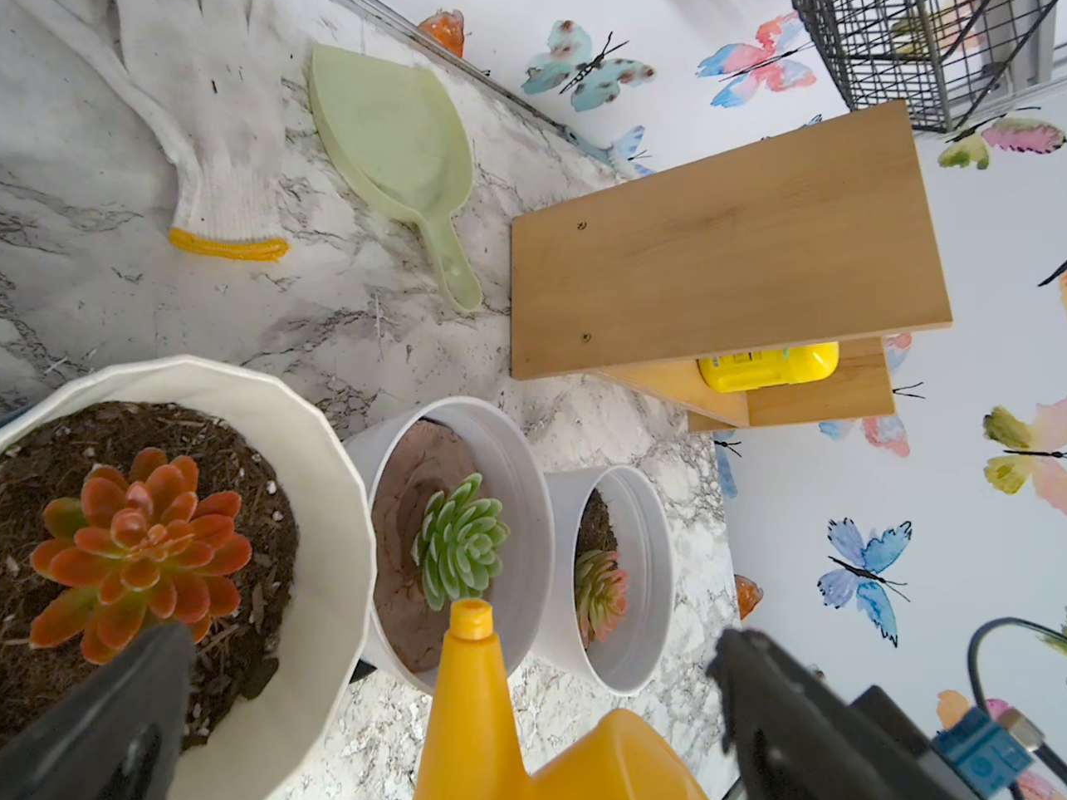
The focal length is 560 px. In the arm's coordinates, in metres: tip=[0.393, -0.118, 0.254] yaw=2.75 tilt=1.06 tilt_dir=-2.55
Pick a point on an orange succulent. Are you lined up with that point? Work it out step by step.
Orange succulent: pixel (139, 548)
Going straight down, the gripper lands at: (174, 609)
Offset right in the image ≈ -0.013 m
Offset up in the image ≈ 0.018 m
Image right, in the arm's axes = (cos(yaw), sin(yaw)) = (cos(2.75), sin(2.75)) = (-0.924, 0.382)
Image up, in the arm's axes = (-sin(yaw), cos(yaw)) = (-0.382, -0.924)
Move = offset right · image right + offset up · image up = -0.013 · (-0.924, 0.382) + 0.018 · (-0.382, -0.924) = (0.005, -0.022) m
Goal = tip + move = (0.393, -0.118) + (0.005, -0.022) = (0.398, -0.140) m
Distance to move = √(0.005² + (-0.022)²) = 0.023 m
Lined up (within 0.02 m)? 0.023 ≥ 0.02, so no
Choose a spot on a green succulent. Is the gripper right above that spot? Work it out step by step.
Green succulent: pixel (457, 539)
Going straight down, the gripper lands at: (174, 609)
Offset right in the image ≈ 0.127 m
Offset up in the image ≈ 0.022 m
Image right, in the arm's axes = (cos(yaw), sin(yaw)) = (cos(2.75), sin(2.75)) = (-0.924, 0.382)
Image up, in the arm's axes = (-sin(yaw), cos(yaw)) = (-0.382, -0.924)
Move = offset right · image right + offset up · image up = 0.127 · (-0.924, 0.382) + 0.022 · (-0.382, -0.924) = (-0.126, 0.028) m
Goal = tip + move = (0.393, -0.118) + (-0.126, 0.028) = (0.267, -0.090) m
Distance to move = √((-0.126)² + 0.028²) = 0.129 m
Lined up (within 0.02 m)? 0.129 ≥ 0.02, so no
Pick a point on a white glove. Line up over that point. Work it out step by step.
White glove: pixel (198, 89)
Going straight down, the gripper lands at: (174, 609)
Offset right in the image ≈ 0.003 m
Offset up in the image ≈ 0.254 m
Image right, in the arm's axes = (cos(yaw), sin(yaw)) = (cos(2.75), sin(2.75)) = (-0.924, 0.382)
Image up, in the arm's axes = (-sin(yaw), cos(yaw)) = (-0.382, -0.924)
Move = offset right · image right + offset up · image up = 0.003 · (-0.924, 0.382) + 0.254 · (-0.382, -0.924) = (-0.100, -0.234) m
Goal = tip + move = (0.393, -0.118) + (-0.100, -0.234) = (0.293, -0.352) m
Distance to move = √((-0.100)² + (-0.234)²) = 0.254 m
Lined up before moving (within 0.02 m)? 0.254 ≥ 0.02, so no
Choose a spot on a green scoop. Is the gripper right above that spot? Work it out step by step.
Green scoop: pixel (398, 151)
Going straight down, the gripper lands at: (174, 609)
Offset right in the image ≈ 0.158 m
Offset up in the image ≈ 0.299 m
Image right, in the arm's axes = (cos(yaw), sin(yaw)) = (cos(2.75), sin(2.75)) = (-0.924, 0.382)
Image up, in the arm's axes = (-sin(yaw), cos(yaw)) = (-0.382, -0.924)
Move = offset right · image right + offset up · image up = 0.158 · (-0.924, 0.382) + 0.299 · (-0.382, -0.924) = (-0.260, -0.216) m
Goal = tip + move = (0.393, -0.118) + (-0.260, -0.216) = (0.133, -0.334) m
Distance to move = √((-0.260)² + (-0.216)²) = 0.338 m
Lined up (within 0.02 m)? 0.338 ≥ 0.02, so no
